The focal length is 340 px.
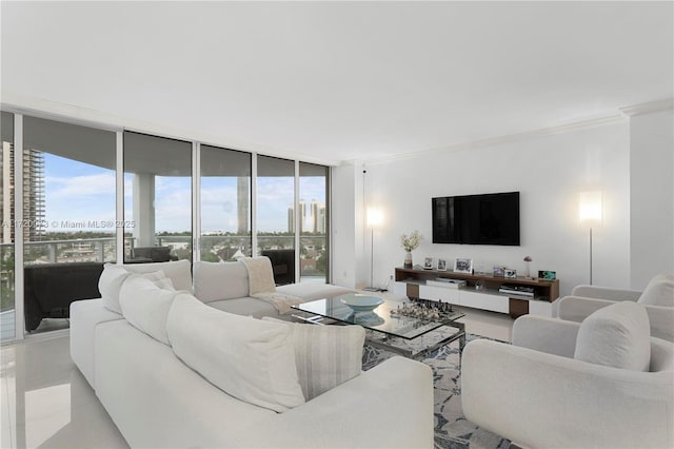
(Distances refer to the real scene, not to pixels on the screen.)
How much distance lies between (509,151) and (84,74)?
501cm

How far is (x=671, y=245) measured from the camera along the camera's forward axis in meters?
3.48

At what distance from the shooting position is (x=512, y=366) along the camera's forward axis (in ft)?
5.47

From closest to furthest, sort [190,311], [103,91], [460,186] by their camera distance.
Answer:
[190,311]
[103,91]
[460,186]

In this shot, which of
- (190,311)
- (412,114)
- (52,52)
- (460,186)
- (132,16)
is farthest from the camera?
(460,186)

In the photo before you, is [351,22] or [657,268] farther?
[657,268]

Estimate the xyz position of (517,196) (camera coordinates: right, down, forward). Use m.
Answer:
(2.51, -0.39, 4.70)

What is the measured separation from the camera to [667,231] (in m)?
3.50

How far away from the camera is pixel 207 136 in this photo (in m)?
4.85

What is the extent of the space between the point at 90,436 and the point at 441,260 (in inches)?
187

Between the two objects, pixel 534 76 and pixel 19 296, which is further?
pixel 19 296

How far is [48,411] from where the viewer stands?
2.20m

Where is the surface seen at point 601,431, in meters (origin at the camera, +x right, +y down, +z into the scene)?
(1.12, 0.88, 1.44)

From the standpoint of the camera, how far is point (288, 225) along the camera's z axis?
241 inches

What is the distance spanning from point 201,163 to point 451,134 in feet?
11.9

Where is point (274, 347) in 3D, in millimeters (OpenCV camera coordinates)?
(-216, 424, 1168)

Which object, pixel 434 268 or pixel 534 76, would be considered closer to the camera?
pixel 534 76

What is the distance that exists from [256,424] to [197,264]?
9.56ft

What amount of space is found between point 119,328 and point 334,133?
3.51 m

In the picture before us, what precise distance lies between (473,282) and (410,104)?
2.89m

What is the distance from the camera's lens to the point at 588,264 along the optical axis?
4191mm

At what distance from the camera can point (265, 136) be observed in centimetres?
483

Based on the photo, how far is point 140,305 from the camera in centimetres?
187
